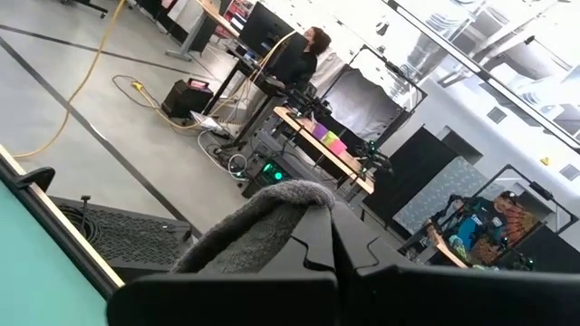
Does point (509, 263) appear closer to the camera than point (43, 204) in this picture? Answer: no
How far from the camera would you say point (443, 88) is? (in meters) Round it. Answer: 3.8
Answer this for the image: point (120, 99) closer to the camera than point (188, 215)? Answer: no
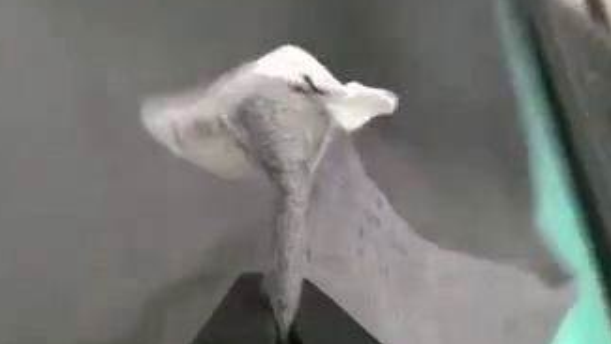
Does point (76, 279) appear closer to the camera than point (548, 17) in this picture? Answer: yes
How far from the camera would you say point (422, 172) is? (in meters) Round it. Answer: 0.4
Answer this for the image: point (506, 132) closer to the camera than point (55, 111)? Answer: no
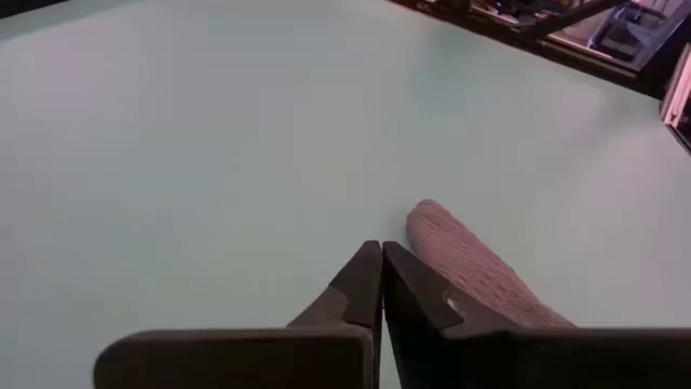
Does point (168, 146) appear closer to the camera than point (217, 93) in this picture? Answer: yes
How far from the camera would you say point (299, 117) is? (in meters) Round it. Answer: 0.3
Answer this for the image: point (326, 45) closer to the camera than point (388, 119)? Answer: no
